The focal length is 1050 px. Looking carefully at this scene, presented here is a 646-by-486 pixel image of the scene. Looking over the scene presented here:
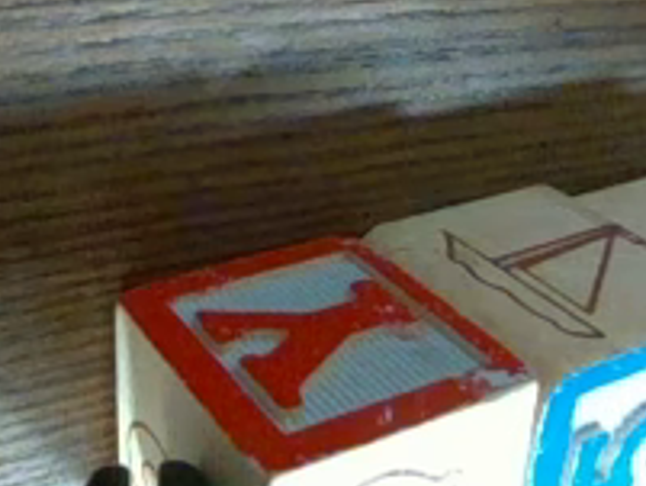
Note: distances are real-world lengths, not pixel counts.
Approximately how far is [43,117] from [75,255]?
16mm

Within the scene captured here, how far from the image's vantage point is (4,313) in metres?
0.101

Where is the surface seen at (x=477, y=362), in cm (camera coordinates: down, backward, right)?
(1.1, -10.0, 1.3)

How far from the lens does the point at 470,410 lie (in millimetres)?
94

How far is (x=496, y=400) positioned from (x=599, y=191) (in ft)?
0.172

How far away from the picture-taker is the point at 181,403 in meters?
0.096

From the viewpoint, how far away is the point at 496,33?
0.121 meters

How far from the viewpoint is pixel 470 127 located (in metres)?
0.125

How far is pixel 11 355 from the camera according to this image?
103mm

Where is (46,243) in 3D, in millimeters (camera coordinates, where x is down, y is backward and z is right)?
(0, -100, -27)

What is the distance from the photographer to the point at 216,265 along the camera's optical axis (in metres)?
0.112

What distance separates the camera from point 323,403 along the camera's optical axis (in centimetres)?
9.3

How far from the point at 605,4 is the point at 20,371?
0.080m

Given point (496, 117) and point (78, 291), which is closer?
point (78, 291)

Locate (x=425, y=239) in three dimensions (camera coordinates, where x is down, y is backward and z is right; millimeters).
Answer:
(-1, -121, 11)

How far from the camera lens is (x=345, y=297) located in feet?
0.352

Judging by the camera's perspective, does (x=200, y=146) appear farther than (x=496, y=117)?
No

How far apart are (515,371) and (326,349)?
17 mm

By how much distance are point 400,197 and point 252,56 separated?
2.9 cm
